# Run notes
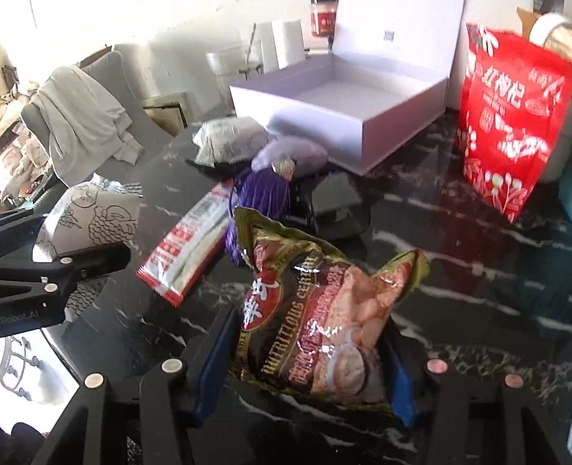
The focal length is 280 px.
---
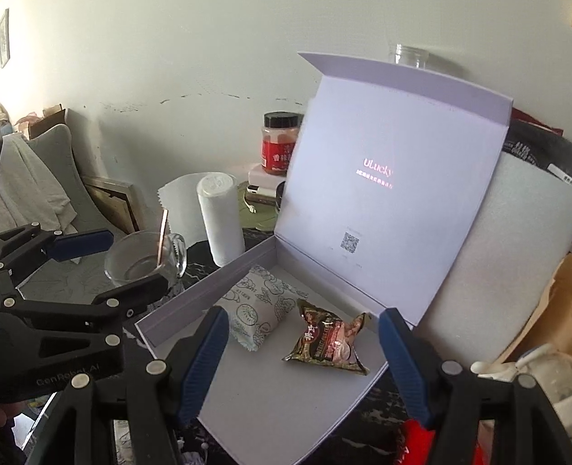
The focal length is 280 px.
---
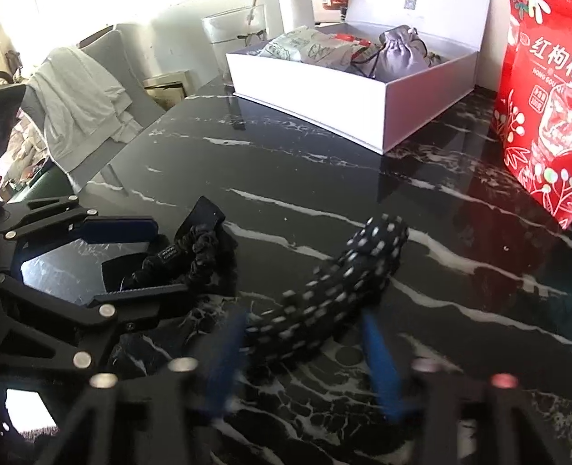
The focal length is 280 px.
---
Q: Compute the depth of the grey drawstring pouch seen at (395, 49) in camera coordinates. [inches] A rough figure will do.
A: about 9 in
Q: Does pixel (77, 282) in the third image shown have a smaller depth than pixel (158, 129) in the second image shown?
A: yes
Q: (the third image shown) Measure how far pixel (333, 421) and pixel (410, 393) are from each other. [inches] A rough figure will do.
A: about 2 in
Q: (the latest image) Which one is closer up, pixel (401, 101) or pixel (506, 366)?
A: pixel (506, 366)
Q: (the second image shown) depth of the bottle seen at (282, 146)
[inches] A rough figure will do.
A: about 18 in
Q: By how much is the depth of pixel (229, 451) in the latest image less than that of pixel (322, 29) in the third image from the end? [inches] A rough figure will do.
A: 16 in
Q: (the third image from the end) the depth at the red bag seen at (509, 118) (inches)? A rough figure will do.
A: about 6 in
